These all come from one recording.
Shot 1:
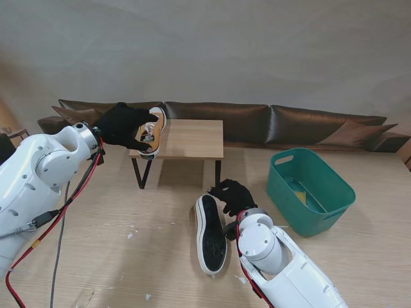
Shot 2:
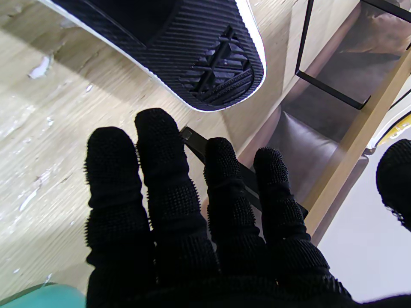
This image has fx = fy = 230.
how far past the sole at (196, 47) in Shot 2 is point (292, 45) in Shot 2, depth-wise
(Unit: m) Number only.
0.247

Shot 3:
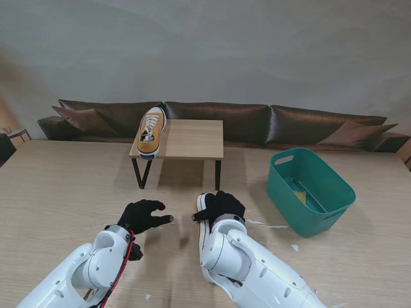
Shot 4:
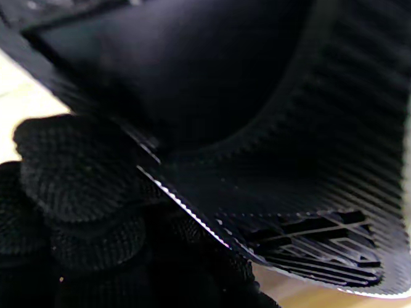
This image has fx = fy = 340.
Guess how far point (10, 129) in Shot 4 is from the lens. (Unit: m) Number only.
0.161

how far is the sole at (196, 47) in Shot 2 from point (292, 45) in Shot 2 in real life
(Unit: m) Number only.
0.312

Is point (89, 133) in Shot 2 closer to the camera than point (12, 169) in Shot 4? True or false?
False

